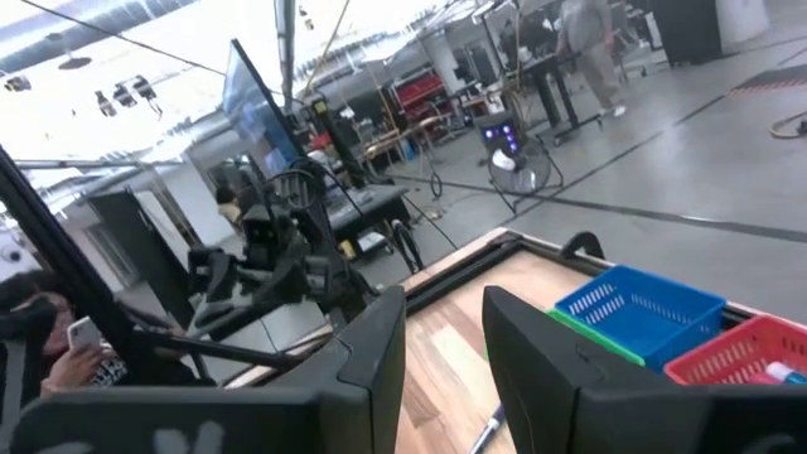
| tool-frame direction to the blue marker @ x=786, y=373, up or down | Down. |
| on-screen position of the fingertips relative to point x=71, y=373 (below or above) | Above. |
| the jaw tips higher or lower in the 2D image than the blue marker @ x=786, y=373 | Higher. |
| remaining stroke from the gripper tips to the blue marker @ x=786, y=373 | 19.6 centimetres. |
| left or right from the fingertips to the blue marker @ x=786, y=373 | Right. |
